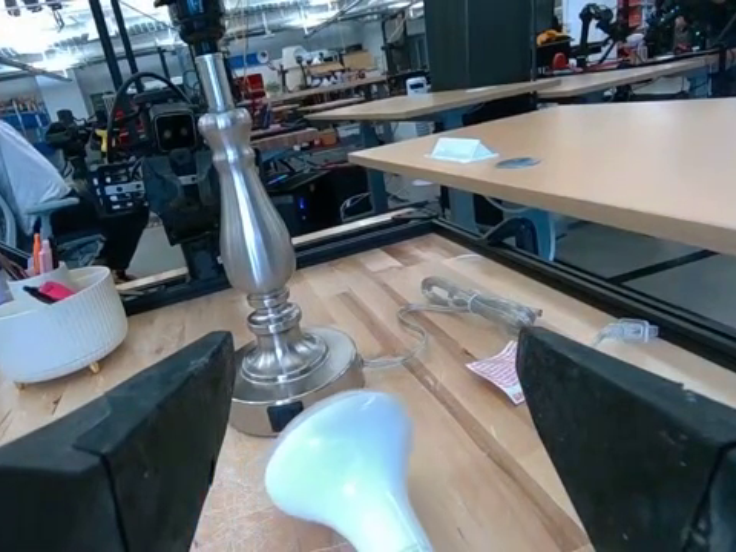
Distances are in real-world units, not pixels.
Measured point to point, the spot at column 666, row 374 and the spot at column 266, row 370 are 12 in apart.
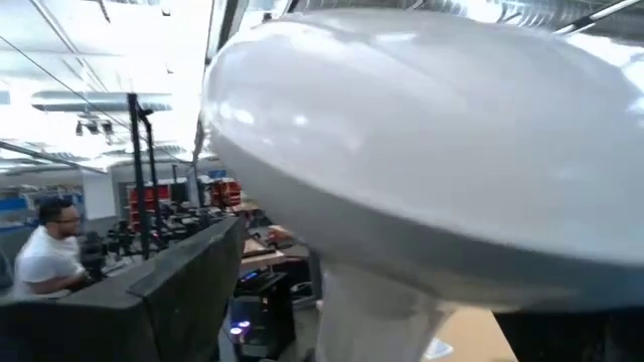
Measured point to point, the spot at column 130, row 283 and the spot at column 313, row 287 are 132 in apart.
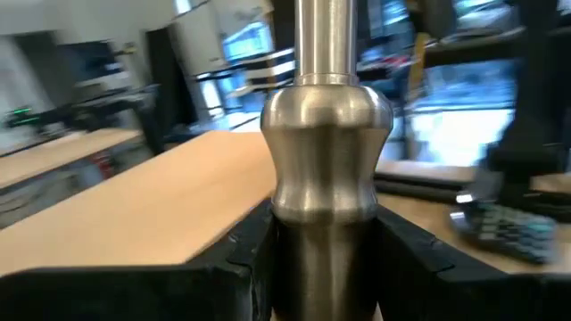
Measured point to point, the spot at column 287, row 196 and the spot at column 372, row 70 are 68 in apart.
